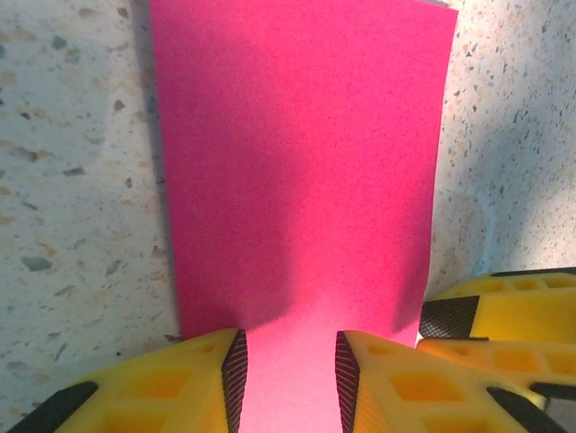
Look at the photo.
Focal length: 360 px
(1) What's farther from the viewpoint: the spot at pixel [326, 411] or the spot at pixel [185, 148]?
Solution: spot at pixel [326, 411]
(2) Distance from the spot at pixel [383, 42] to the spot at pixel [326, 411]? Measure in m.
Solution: 0.119
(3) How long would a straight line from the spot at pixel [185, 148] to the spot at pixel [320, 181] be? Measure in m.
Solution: 0.038
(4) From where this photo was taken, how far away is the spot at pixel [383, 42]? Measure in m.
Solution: 0.096
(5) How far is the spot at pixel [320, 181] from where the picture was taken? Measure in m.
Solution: 0.097
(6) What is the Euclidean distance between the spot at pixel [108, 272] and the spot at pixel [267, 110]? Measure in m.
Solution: 0.048
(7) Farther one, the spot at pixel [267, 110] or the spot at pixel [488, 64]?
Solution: spot at pixel [488, 64]
